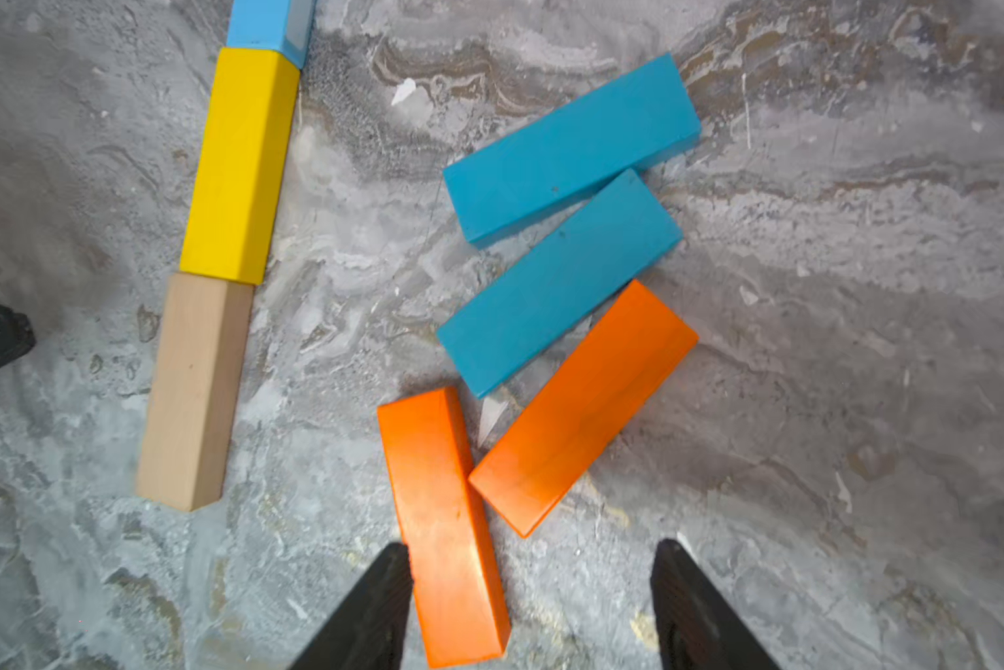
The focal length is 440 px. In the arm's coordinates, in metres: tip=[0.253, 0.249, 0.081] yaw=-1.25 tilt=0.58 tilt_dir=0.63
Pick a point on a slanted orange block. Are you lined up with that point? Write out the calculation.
Slanted orange block: pixel (584, 405)
Where the gripper would land: (570, 490)
Offset right in the picture ≈ 0.005 m
Offset up in the picture ≈ 0.027 m
Picture right, in the arm's axes = (cos(yaw), sin(yaw)) = (cos(-1.25), sin(-1.25)) = (0.315, -0.949)
Picture up, in the arm's axes = (-sin(yaw), cos(yaw)) = (0.949, 0.315)
Move = offset right × picture right + offset up × picture up = 0.005 × (0.315, -0.949) + 0.027 × (0.949, 0.315) = (0.027, 0.004) m
Target = tip + move = (0.253, 0.249) + (0.027, 0.004) = (0.280, 0.253) m
Length of the move = √(0.027² + 0.004²) = 0.027 m
Lined up (within 0.02 m)? 0.027 ≥ 0.02, so no
